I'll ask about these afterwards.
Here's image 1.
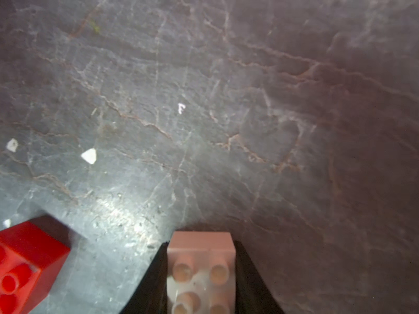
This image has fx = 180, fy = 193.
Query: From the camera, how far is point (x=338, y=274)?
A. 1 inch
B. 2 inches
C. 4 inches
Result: C.
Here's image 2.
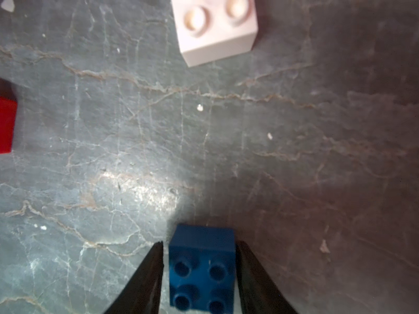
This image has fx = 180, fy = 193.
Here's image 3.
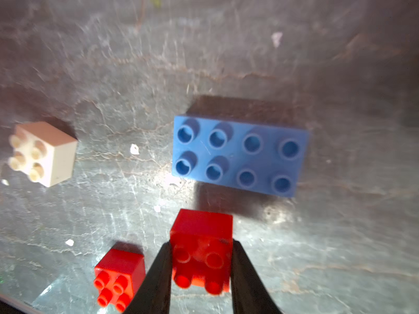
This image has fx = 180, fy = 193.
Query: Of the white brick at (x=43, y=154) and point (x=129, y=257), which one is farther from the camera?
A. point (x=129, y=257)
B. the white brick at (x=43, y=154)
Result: A.
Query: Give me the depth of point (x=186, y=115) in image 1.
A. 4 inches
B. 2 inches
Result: A.
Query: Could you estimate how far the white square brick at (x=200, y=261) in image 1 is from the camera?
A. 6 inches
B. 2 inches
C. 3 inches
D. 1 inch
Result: C.
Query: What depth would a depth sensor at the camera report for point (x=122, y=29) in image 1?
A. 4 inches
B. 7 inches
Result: A.
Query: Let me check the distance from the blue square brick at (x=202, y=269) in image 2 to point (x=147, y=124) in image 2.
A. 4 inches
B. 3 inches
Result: B.
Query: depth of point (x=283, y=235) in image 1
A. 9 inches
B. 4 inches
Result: B.
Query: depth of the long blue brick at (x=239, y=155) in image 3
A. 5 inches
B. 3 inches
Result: B.
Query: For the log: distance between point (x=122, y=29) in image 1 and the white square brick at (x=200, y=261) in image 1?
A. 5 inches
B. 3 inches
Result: A.
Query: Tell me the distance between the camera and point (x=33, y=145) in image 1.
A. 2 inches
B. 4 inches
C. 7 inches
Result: B.
